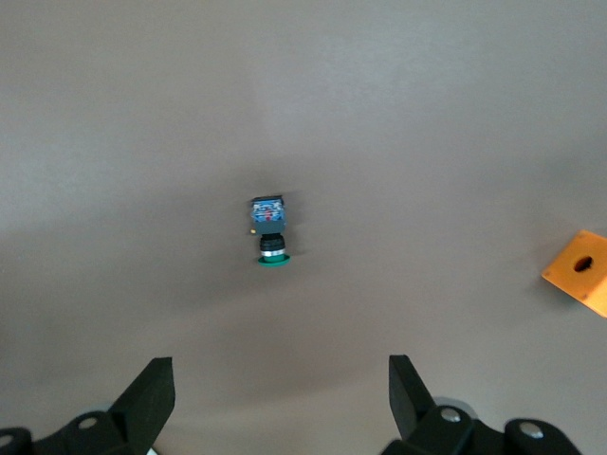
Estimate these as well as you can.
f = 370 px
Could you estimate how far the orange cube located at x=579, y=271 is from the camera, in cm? 41.3
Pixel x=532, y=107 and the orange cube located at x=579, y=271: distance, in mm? 193
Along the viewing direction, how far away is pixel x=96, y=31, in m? 0.379
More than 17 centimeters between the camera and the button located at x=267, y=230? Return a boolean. True
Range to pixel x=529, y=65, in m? 0.381
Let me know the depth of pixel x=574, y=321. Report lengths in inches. 18.2
